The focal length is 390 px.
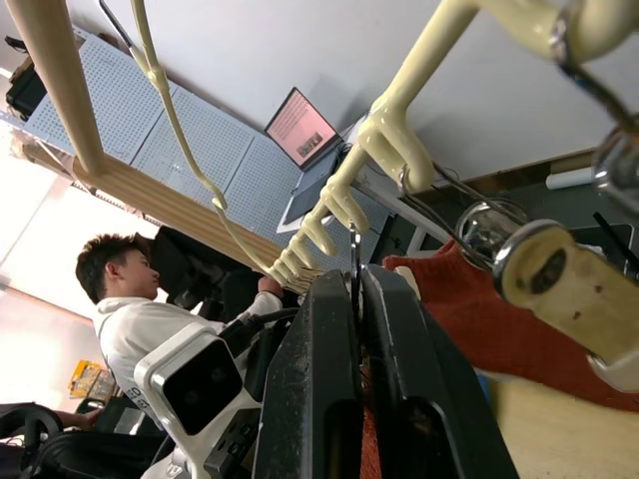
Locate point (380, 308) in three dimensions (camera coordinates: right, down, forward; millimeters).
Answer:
(12, 14, 76)

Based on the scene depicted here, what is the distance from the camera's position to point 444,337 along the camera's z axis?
0.07 meters

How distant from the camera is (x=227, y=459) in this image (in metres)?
0.20

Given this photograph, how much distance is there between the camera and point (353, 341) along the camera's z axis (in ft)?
0.22

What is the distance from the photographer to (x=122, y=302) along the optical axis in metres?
1.12

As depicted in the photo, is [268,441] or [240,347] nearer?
[268,441]

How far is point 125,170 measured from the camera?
1.825 ft

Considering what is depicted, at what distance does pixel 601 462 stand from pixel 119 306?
1129mm

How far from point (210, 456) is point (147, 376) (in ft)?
0.18

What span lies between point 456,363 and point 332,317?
0.02 metres

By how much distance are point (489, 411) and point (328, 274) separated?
4.2cm

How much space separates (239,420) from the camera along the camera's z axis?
8.81 inches

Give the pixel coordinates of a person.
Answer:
(120, 288)

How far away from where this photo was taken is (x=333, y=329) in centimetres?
6.9

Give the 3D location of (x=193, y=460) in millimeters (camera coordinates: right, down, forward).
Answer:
(-72, 128, 221)

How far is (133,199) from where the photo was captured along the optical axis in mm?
572

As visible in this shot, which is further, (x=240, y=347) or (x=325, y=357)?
(x=240, y=347)
